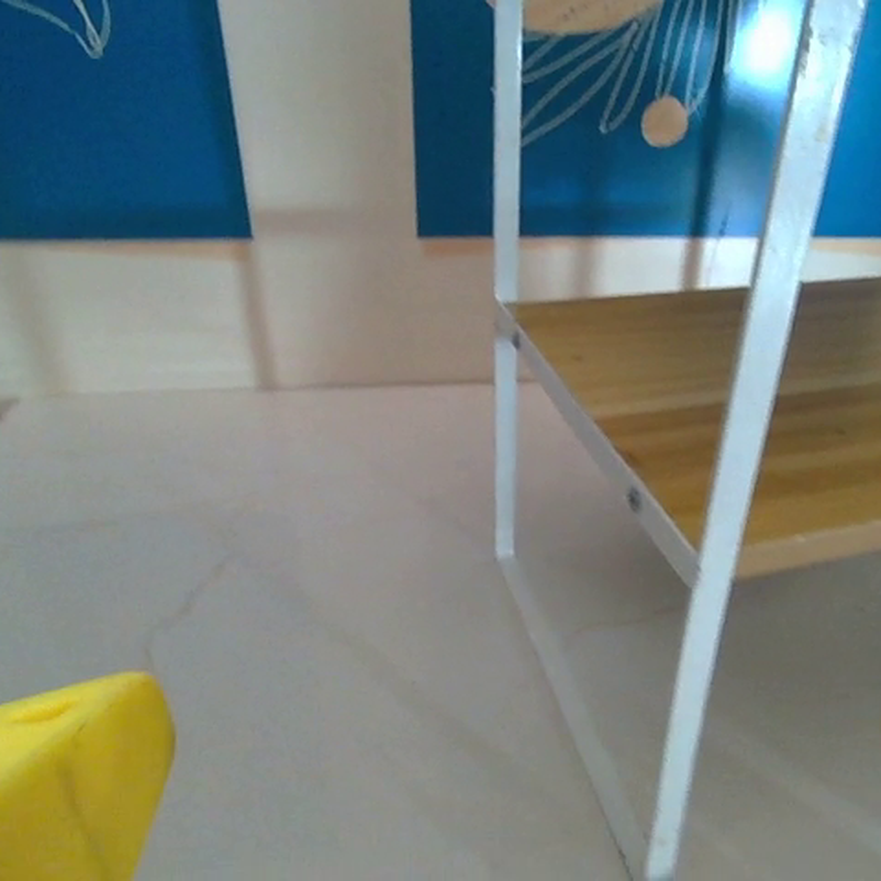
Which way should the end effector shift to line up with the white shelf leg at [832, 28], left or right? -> right
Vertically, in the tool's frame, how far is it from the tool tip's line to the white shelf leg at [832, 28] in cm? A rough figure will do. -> up: 8 cm
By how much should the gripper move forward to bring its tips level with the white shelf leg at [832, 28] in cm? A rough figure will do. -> 8 cm
